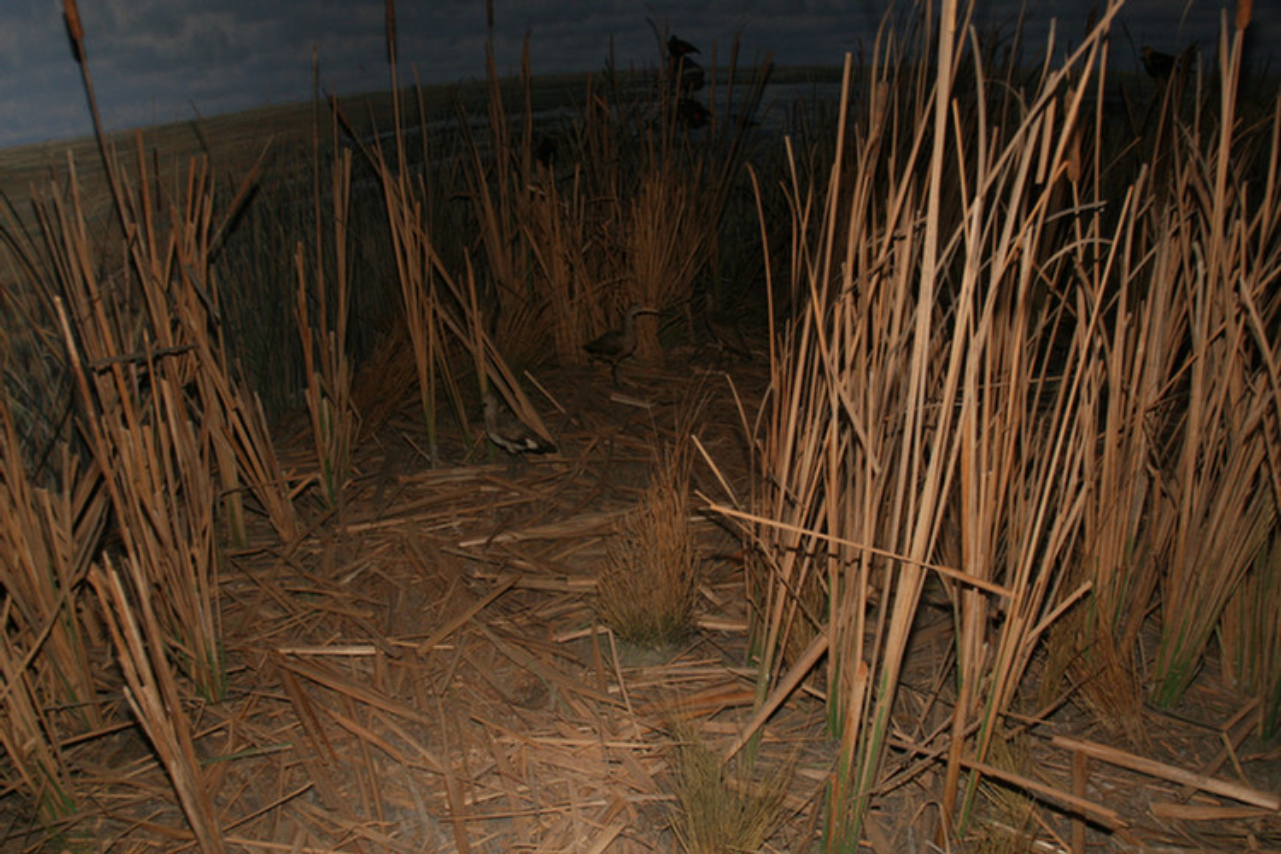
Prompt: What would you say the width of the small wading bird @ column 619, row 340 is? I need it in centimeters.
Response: About 9.4 centimeters.

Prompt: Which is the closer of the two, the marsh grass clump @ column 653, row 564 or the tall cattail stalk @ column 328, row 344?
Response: The marsh grass clump, I think.

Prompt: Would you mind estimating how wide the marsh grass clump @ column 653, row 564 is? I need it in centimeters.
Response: My estimate is 18.1 centimeters.

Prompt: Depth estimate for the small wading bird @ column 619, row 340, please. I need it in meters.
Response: It's about 3.220 meters away.

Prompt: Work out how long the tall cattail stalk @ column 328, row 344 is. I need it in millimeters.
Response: It's about 823 millimeters long.

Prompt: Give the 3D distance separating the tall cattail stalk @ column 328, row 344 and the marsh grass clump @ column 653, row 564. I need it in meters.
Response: They're about 0.952 meters apart.

